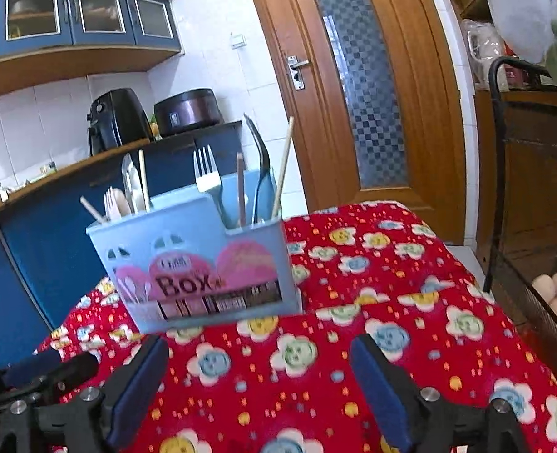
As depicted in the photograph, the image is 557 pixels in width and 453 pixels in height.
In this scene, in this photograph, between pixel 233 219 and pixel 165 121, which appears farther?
pixel 165 121

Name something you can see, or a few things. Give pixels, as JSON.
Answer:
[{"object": "black wire rack", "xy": [553, 261]}]

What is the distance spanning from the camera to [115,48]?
91.5 cm

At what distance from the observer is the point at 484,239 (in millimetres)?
1027

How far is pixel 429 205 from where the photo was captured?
127.5cm

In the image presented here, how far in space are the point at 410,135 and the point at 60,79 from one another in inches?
66.70

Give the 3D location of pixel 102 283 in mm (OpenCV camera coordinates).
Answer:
(-333, 100, 444)

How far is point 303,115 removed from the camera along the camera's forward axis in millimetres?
1301

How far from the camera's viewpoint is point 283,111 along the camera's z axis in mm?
1348

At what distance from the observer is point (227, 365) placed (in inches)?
8.22

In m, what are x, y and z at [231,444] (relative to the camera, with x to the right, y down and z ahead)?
(-0.029, 0.141, 0.140)

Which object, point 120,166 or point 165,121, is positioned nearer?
point 120,166

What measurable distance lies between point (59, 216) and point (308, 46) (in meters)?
1.244

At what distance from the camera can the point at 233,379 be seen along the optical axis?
195 millimetres

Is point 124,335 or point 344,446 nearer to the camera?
point 344,446

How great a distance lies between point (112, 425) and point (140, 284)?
8.26 inches

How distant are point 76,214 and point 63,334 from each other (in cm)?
41.0

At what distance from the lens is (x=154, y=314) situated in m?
0.257
